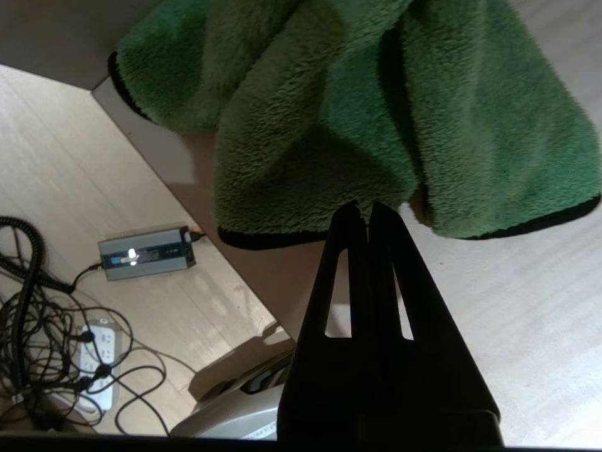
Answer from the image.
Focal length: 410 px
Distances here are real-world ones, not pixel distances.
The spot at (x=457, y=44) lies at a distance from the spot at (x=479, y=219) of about 6.6 centimetres.
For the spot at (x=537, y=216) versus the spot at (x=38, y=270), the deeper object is the spot at (x=38, y=270).
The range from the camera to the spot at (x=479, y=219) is 15.1 centimetres.
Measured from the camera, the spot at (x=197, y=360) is 82.9 centimetres away.
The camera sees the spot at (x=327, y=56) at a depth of 12.2 centimetres.
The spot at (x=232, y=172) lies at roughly 14.3 centimetres from the camera.
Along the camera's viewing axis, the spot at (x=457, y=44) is 11.6 centimetres out.
